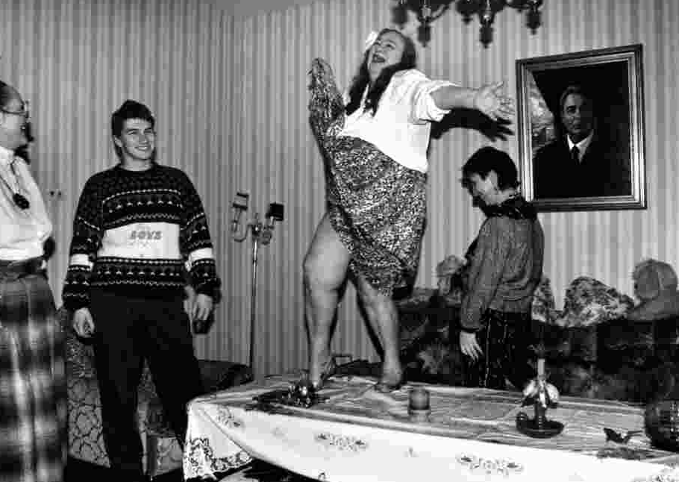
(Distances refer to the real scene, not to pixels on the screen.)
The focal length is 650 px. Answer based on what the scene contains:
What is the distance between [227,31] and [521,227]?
9.98 ft

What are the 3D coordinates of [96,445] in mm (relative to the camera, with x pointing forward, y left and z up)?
(3077, 1153, -969)

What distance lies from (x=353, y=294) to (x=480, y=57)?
5.56 ft

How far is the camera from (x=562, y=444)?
1532mm

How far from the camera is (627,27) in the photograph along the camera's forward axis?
11.9 ft

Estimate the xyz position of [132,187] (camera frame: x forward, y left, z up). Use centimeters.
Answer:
(271, 86, 22)

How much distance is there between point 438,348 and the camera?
3.54m

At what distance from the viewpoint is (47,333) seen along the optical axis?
2.20 meters

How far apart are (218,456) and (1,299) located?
855mm

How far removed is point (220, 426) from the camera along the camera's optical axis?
2.03m

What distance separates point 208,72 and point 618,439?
12.4ft

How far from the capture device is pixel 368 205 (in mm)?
2124

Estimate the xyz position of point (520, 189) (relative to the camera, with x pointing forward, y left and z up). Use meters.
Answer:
(3.85, -1.06, 0.30)

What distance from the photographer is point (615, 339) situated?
3163mm

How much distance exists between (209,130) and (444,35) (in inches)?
67.8

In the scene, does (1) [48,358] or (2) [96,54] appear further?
(2) [96,54]

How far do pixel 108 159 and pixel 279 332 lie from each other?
1.69 meters

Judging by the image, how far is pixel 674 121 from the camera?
3511 millimetres

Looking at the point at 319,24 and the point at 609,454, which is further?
the point at 319,24

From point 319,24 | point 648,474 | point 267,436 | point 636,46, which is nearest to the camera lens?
point 648,474

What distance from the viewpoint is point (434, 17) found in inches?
163

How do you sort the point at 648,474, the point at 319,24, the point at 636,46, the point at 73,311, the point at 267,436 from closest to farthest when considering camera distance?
the point at 648,474
the point at 267,436
the point at 73,311
the point at 636,46
the point at 319,24

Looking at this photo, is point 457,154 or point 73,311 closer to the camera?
point 73,311
